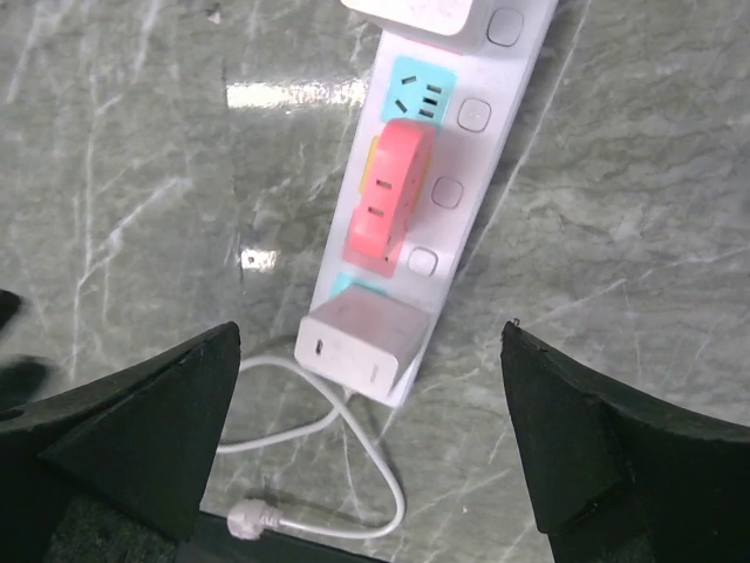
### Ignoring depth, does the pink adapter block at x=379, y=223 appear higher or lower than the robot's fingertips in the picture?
In the picture, the pink adapter block at x=379, y=223 appears higher than the robot's fingertips.

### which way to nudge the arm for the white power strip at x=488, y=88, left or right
Hmm, right.

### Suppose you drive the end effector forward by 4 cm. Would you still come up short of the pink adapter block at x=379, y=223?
yes

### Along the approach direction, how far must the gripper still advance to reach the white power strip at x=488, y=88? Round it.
Close to 5 in.

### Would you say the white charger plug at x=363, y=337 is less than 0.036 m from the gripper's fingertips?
no

